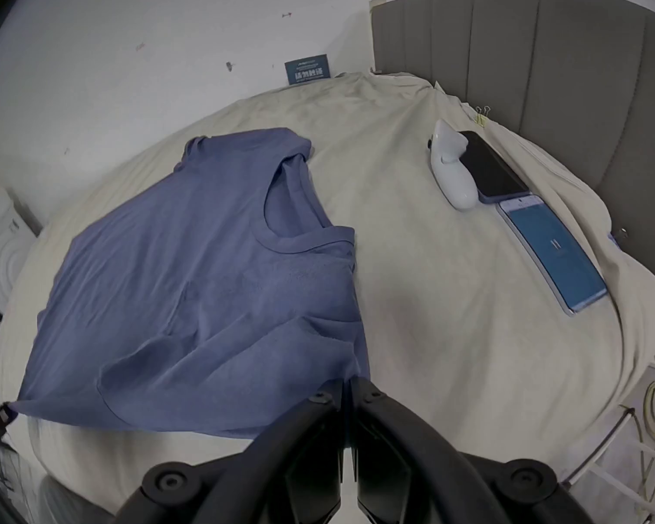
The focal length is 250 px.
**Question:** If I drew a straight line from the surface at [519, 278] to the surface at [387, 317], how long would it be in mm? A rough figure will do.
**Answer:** 129 mm.

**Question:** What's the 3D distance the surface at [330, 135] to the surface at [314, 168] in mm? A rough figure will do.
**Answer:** 104 mm.

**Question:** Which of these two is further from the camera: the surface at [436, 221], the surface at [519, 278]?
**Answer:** The surface at [436, 221].

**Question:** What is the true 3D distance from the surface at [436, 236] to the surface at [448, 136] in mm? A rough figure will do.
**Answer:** 141 mm.

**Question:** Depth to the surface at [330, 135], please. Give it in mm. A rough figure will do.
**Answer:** 386 mm.

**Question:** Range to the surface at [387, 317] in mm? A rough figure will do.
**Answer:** 190 mm.

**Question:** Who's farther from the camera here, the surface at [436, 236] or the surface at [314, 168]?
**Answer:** The surface at [314, 168].

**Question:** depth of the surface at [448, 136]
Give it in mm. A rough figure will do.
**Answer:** 256 mm.

